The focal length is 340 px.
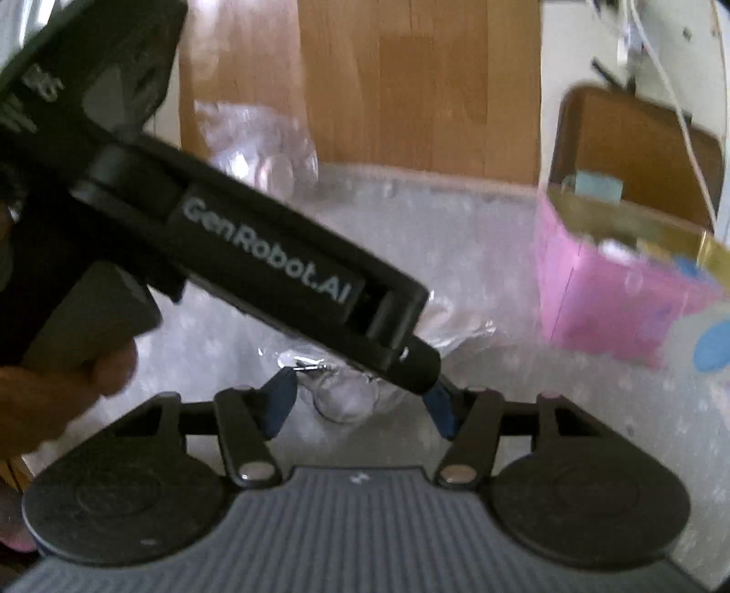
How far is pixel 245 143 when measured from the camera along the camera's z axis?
1.758 feet

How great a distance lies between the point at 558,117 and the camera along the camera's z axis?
42.5 centimetres

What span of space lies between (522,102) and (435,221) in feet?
0.899

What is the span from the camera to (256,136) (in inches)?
21.23

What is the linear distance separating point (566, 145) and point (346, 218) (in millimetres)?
375

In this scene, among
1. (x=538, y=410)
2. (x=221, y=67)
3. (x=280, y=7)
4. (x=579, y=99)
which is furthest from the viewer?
(x=221, y=67)

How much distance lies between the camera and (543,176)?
0.484 meters

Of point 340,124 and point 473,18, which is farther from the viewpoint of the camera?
point 340,124

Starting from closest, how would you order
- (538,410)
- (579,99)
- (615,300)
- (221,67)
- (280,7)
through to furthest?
(538,410), (615,300), (579,99), (280,7), (221,67)

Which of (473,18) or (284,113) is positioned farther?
(284,113)

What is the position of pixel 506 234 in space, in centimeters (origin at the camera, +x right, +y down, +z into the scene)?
(18.3, -7.5, 39.5)

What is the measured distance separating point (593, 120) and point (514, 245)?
29.1 cm

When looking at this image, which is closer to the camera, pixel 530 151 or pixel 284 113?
pixel 530 151

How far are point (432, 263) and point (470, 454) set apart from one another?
25.6 cm

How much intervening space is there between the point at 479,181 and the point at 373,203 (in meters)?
0.198

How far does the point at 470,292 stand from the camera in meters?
0.260

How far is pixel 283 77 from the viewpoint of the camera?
539 mm

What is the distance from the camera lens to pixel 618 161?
0.400 metres

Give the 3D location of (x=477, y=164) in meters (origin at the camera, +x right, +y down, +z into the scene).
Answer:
(0.198, -0.219, 0.523)

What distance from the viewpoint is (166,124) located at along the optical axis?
0.678 metres

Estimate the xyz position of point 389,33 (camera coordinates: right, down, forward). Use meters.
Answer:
(0.049, -0.433, 0.442)

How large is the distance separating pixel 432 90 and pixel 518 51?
0.167 meters

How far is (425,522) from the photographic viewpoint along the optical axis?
0.044 meters
